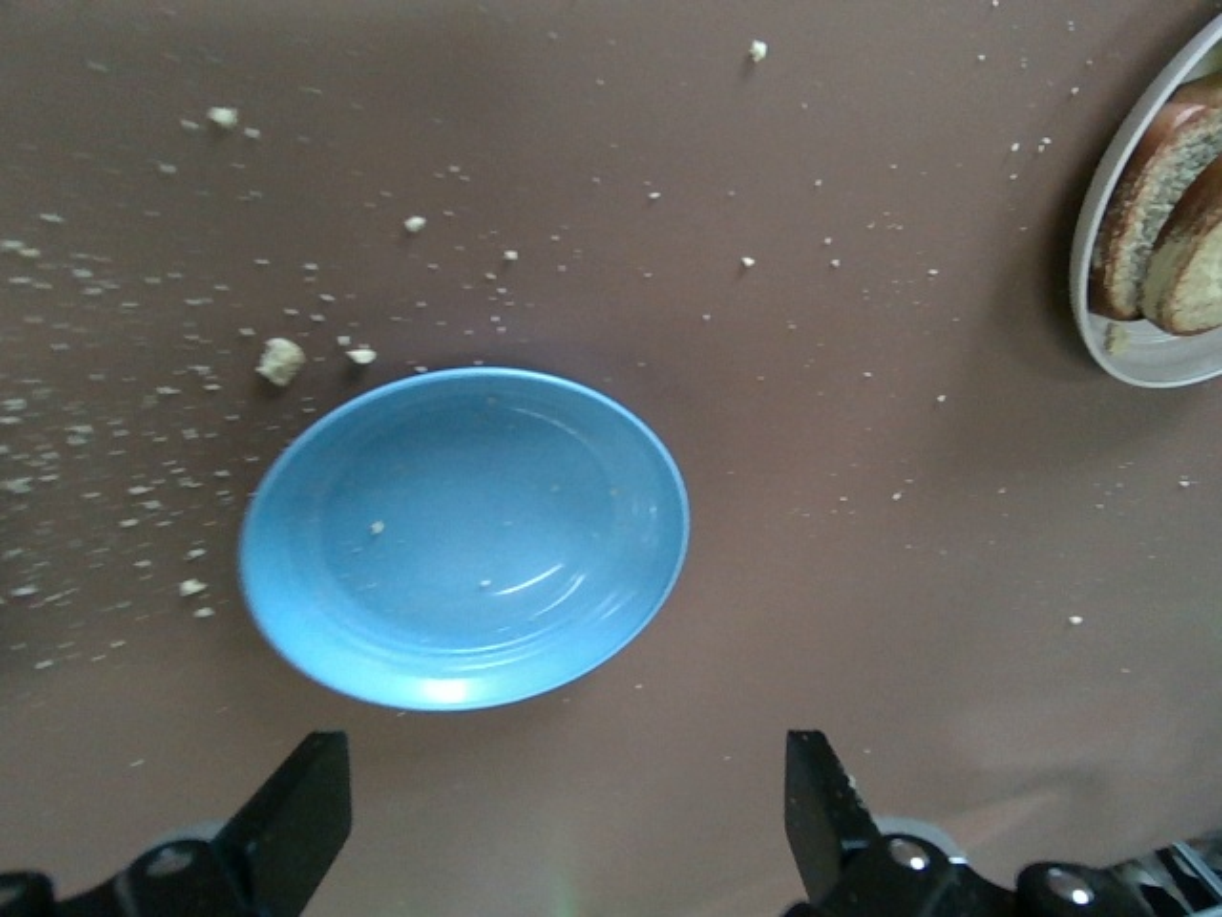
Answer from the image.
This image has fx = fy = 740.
Can I get the width of the plate at (468, 535)? Reply in plain English.
=> Somewhere near 19.5 cm.
Depth reading at the slice at (1180, 297)? Reply in plain English.
=> I'd estimate 33.3 cm.
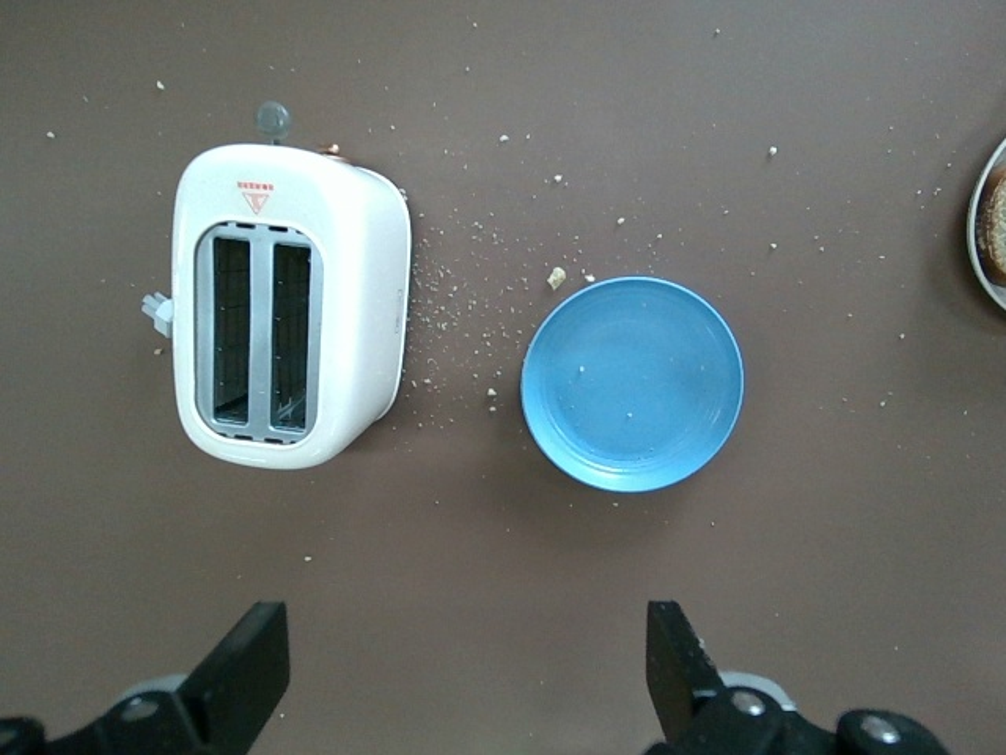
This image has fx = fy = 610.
Depth reading at the plate at (634, 368)? Reply in plain English.
=> I'd estimate 56.1 cm.
